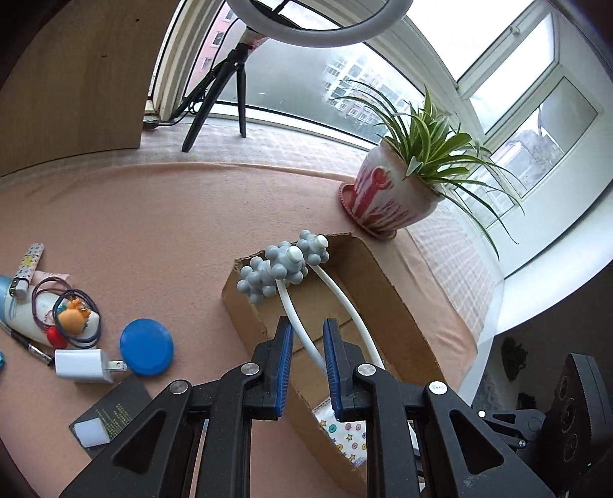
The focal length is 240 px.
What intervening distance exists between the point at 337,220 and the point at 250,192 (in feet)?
0.505

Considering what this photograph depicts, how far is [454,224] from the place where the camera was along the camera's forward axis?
34.43 inches

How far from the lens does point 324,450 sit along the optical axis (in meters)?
0.149

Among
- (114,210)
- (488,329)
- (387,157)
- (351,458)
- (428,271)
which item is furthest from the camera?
(488,329)

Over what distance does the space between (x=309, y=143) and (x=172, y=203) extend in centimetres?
39.8

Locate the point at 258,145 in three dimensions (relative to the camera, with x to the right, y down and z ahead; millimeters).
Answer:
(-97, -222, 418)

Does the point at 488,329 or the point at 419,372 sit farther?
the point at 488,329

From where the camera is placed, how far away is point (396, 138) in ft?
1.109

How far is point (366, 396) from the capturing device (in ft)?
0.220

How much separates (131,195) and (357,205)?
356 mm

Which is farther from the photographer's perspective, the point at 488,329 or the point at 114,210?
the point at 488,329

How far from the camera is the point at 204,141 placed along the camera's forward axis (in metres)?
0.346

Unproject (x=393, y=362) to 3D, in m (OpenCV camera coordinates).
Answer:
(0.110, 0.133, 0.270)

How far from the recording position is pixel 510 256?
1.081 m

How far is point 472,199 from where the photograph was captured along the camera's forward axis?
123.6cm

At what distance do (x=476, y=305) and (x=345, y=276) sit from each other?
528mm

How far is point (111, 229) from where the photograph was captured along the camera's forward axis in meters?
0.189
